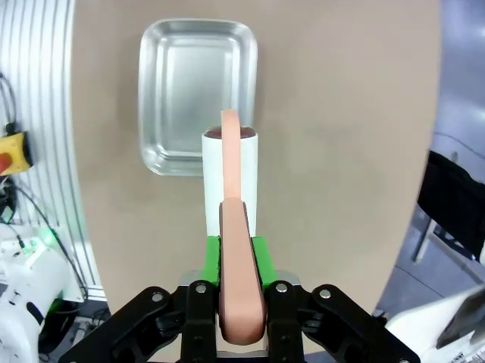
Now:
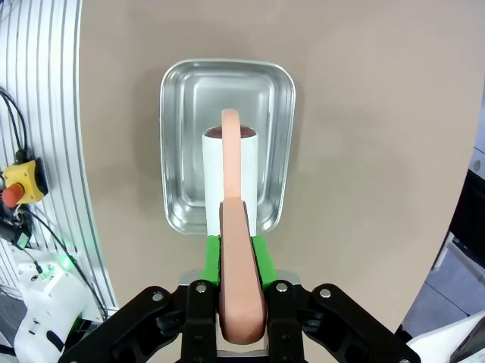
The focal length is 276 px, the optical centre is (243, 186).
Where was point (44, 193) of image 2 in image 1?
[30, 165]
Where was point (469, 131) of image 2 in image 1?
[432, 94]
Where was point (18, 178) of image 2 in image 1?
[6, 148]
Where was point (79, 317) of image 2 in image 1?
[61, 295]
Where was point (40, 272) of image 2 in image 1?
[22, 247]
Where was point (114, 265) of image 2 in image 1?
[93, 223]
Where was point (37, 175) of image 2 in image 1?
[24, 147]
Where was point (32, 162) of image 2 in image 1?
[21, 134]
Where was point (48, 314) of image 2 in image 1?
[28, 286]
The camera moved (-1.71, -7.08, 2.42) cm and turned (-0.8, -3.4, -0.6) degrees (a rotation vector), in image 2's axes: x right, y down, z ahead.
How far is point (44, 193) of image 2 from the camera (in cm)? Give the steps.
Match in image 1: (30, 165)
Lens distortion: too large to triangulate
Depth ≈ 45.7 cm
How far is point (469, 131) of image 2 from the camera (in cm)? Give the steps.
Match in image 1: (432, 94)
Lens distortion: too large to triangulate
Depth ≈ 33.2 cm
